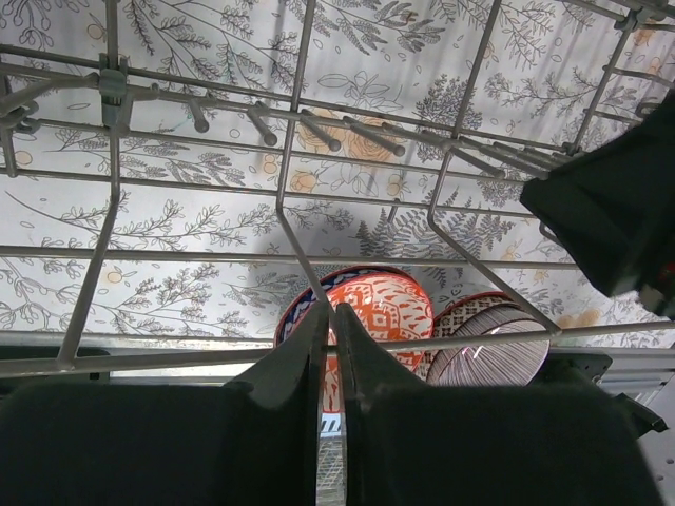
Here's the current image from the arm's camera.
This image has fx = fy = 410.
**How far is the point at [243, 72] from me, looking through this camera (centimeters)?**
Estimated at 24.5 centimeters.

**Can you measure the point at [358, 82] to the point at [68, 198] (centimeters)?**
About 19.5 centimeters.

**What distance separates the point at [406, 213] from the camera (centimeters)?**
Somewhere near 33.2 centimeters.

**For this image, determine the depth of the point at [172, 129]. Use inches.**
About 9.8 inches.

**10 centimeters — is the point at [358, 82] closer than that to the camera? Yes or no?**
no

